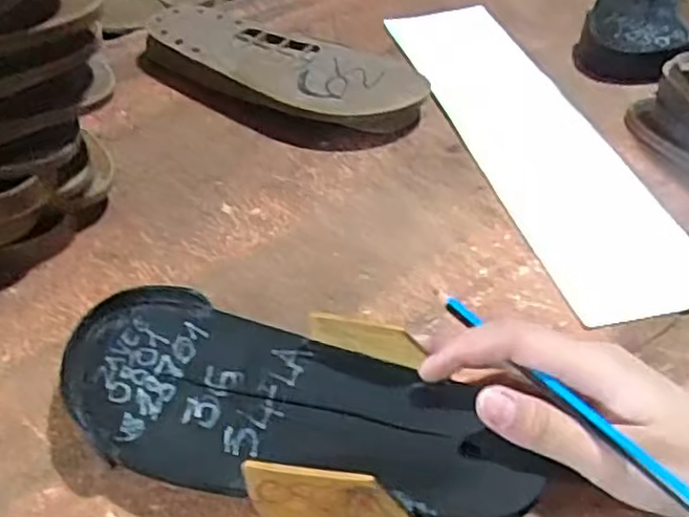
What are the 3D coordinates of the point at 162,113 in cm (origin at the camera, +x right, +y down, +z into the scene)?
(-14.6, -11.6, 58.5)

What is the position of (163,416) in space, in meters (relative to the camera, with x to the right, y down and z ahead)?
(-0.086, 0.075, 0.345)

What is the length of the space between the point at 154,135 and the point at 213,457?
0.313 meters

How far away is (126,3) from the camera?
0.998 metres

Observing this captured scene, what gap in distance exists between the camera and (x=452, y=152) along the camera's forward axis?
54.1 centimetres

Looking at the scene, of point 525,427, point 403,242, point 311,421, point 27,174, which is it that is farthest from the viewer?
point 403,242

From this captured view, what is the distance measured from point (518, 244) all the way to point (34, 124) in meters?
0.297

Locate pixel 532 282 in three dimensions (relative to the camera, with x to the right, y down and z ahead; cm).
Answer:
(11.4, 1.5, 44.2)

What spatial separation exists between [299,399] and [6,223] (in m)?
0.210

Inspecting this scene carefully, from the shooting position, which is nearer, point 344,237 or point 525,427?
point 525,427

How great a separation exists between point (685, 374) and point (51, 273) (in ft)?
1.238

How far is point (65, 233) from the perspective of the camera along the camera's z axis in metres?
0.473

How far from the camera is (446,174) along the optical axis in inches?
20.59

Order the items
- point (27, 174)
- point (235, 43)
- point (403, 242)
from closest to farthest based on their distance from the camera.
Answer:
point (27, 174) → point (403, 242) → point (235, 43)

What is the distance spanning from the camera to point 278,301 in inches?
17.04

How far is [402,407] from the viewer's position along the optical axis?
0.332m

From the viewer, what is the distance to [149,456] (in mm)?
331

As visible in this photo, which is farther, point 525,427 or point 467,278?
point 467,278

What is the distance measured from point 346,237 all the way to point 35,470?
22.8 cm

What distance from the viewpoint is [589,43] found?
24.42 inches

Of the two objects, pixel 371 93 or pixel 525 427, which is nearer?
pixel 525 427

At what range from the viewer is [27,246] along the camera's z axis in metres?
0.455

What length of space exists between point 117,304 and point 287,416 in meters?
0.126
